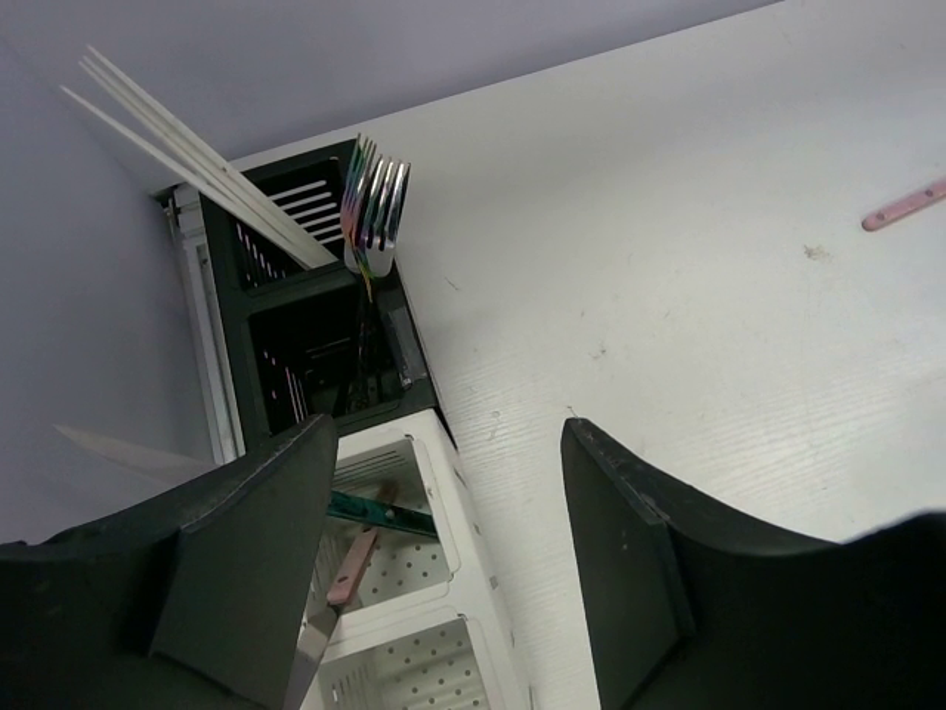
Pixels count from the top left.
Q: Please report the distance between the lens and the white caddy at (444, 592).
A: 27.6 centimetres
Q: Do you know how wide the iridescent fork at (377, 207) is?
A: 3.2 centimetres
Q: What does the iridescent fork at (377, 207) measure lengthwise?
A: 6.4 centimetres
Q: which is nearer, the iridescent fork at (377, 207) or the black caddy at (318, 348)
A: the iridescent fork
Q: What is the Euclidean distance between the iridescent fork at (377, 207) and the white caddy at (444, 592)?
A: 19.7 centimetres
